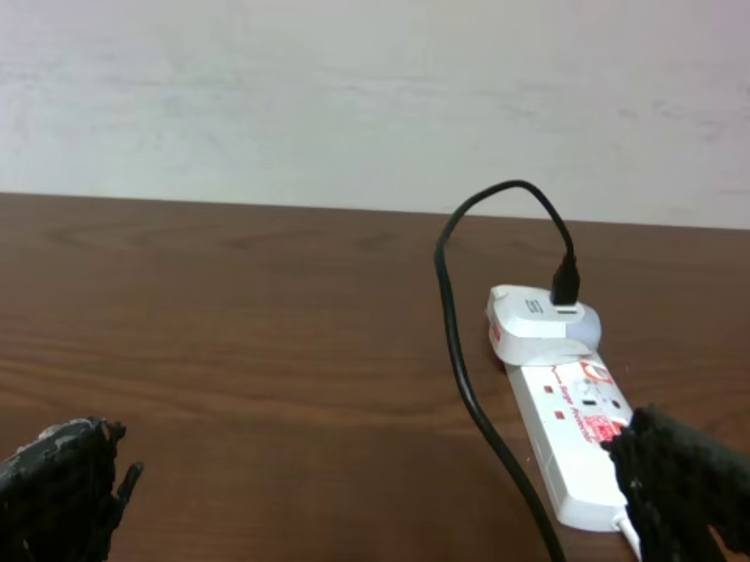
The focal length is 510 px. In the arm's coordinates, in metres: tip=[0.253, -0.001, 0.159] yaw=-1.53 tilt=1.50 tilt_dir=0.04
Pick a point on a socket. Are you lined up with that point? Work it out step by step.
Socket: at (572, 422)
Spot straight below the gripper: below the image
Gap right in the image ≈ 0.129 m
Gap up in the image ≈ 0.156 m
Image right, in the arm's axes = (cos(yaw), sin(yaw)) = (cos(-1.53), sin(-1.53)) = (0.041, -0.999)
Image up, in the arm's axes = (-sin(yaw), cos(yaw)) = (0.999, 0.041)
Move = gap right × image right + gap up × image up = 0.129 × (0.041, -0.999) + 0.156 × (0.999, 0.041) = (0.161, -0.122) m
Goal = tip + move = (0.253, -0.001) + (0.161, -0.122) = (0.414, -0.123) m
Length of the move = √(0.161² + (-0.122)²) = 0.202 m
Lined up (within 0.02 m)? 0.202 ≥ 0.02, so no
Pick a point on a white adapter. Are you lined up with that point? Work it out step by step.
White adapter: at (541, 319)
Spot straight below the gripper: below the image
Gap right in the image ≈ 0.123 m
Gap up in the image ≈ 0.216 m
Image right, in the arm's axes = (cos(yaw), sin(yaw)) = (cos(-1.53), sin(-1.53)) = (0.041, -0.999)
Image up, in the arm's axes = (-sin(yaw), cos(yaw)) = (0.999, 0.041)
Move = gap right × image right + gap up × image up = 0.123 × (0.041, -0.999) + 0.216 × (0.999, 0.041) = (0.221, -0.114) m
Goal = tip + move = (0.253, -0.001) + (0.221, -0.114) = (0.474, -0.115) m
Length of the move = √(0.221² + (-0.114)²) = 0.249 m
Lined up (within 0.02 m)? 0.249 ≥ 0.02, so no
